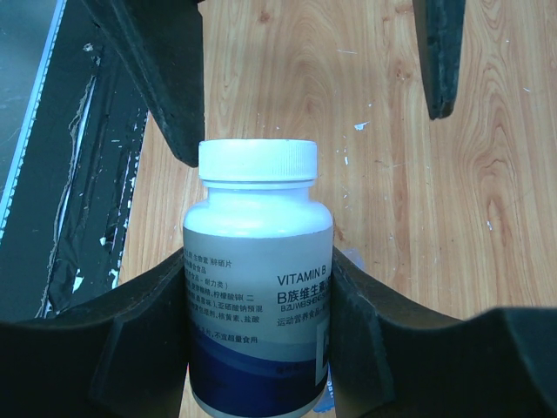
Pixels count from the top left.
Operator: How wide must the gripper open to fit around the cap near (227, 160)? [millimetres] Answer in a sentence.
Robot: The real width of the cap near (227, 160) is roughly 12 mm.
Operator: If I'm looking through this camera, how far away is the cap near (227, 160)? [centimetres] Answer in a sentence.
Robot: In this image, the depth of the cap near (227, 160) is roughly 9.6 cm.
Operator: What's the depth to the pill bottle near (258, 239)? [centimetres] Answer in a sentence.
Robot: Along the camera's viewing axis, the pill bottle near (258, 239) is 9.2 cm out.
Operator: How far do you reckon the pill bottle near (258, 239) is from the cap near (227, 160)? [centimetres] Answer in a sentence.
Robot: The actual distance between the pill bottle near (258, 239) and the cap near (227, 160) is close to 2.4 cm.
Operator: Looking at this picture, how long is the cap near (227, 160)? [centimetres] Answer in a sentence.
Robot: The estimate for the length of the cap near (227, 160) is 3.6 cm.
